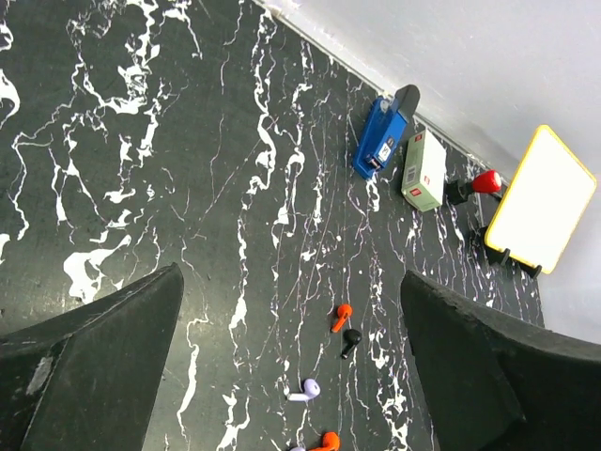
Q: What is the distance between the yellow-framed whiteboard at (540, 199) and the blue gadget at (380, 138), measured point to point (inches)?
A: approx. 14.8 inches
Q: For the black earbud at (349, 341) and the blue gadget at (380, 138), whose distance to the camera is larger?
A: the blue gadget
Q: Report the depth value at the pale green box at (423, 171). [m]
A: approx. 0.504 meters
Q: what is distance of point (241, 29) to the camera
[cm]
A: approx. 40.5 centimeters
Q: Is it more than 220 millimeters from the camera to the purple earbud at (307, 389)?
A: yes
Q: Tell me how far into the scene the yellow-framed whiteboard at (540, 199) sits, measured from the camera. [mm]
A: approx. 642 millimeters
